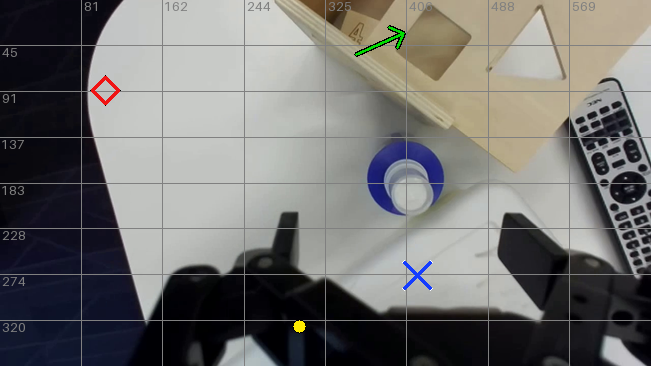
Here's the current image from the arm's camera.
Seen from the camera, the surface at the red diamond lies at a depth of four hundred twelve millimetres.
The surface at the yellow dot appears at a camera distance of ninety-four millimetres.
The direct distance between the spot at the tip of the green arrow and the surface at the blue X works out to one hundred seventy-three millimetres.
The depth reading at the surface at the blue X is two hundred eighty-three millimetres.
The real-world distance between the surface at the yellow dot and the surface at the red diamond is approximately four hundred twenty-two millimetres.
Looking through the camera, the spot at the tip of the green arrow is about two hundred forty-two millimetres away.
